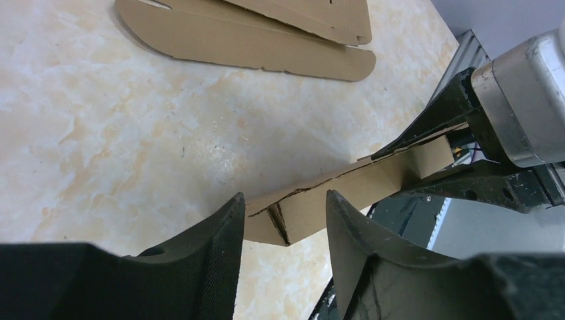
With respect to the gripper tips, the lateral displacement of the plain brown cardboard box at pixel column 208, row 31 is 3.5 inches to the left.
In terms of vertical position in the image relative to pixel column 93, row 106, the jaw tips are further down.
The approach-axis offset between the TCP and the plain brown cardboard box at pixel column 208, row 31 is 9.5 inches.
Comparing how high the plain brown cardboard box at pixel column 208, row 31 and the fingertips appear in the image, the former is higher.
